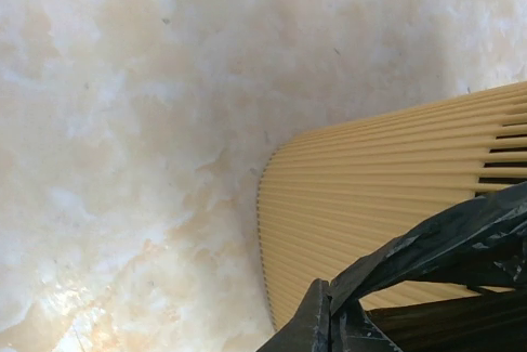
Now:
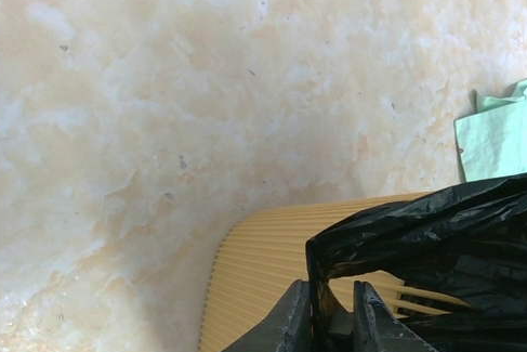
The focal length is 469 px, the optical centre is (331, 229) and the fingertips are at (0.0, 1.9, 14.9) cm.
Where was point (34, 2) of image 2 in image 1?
out of view
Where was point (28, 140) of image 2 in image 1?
[130, 111]
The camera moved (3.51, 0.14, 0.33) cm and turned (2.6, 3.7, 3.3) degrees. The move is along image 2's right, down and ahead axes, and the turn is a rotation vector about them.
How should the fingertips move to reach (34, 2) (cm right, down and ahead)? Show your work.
Match in image 1: out of view, so can't triangulate
Depth ≈ 27.2 cm
Right of the camera ≈ -17.5 cm
Down from the camera ≈ -13.4 cm
Offset = (right, down, depth) − fingertips = (-17.5, -13.4, 27.2) − (0.0, 1.9, 14.9) = (-17.5, -15.3, 12.3) cm
Is that point where the fingertips would close? no
